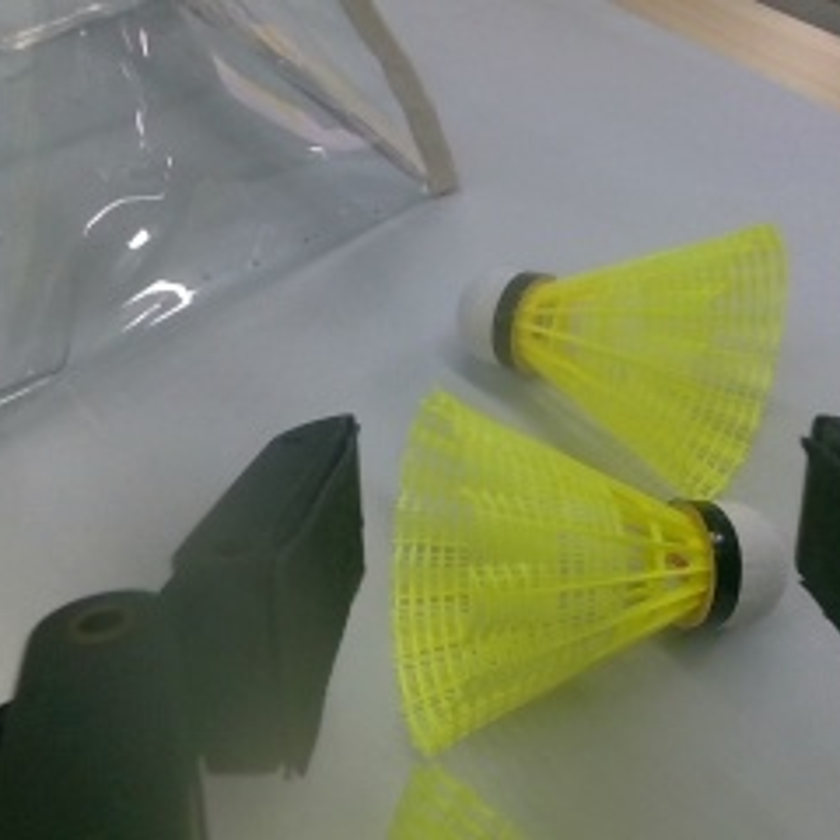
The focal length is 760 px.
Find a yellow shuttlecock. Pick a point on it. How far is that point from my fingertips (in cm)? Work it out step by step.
Where the fingertips would meet: pixel (573, 477), depth ≈ 11.2 cm
Yellow shuttlecock: pixel (652, 334), depth ≈ 17.5 cm
Ahead = object depth − fingertip depth = 17.5 − 11.2 = 6.3 cm
Right of the fingertips ≈ 2.3 cm
Down from the fingertips ≈ -2.8 cm
Distance = √(ahead² + right² + down²) = √(6.3² + 2.3² + (-2.8)²) = 7.3 cm
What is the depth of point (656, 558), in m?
0.14
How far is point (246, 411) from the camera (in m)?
0.20
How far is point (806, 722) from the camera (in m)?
0.15
